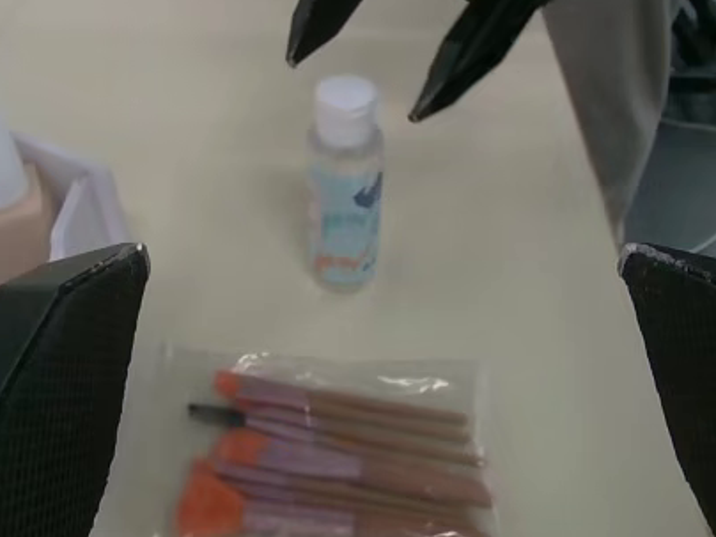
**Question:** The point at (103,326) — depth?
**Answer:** 8.3 cm

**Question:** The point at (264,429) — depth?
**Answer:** 27.6 cm

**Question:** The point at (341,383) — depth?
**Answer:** 29.4 cm

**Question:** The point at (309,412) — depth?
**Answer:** 28.2 cm

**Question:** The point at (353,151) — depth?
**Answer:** 27.2 cm

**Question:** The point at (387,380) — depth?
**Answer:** 29.6 cm

